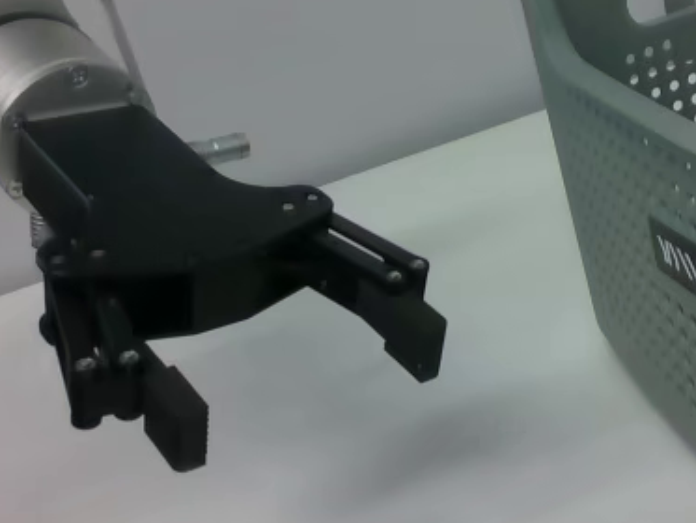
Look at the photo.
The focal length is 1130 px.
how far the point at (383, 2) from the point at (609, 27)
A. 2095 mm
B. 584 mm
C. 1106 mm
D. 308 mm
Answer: D
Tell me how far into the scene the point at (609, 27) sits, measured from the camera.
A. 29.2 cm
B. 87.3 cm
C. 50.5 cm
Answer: C
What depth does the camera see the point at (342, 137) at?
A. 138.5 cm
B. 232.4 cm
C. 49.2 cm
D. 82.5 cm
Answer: D
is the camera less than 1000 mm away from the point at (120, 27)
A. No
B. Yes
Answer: B
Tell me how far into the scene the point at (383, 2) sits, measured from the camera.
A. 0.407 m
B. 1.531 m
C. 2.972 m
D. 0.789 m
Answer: D
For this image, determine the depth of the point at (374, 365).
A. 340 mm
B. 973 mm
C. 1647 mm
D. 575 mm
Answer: D
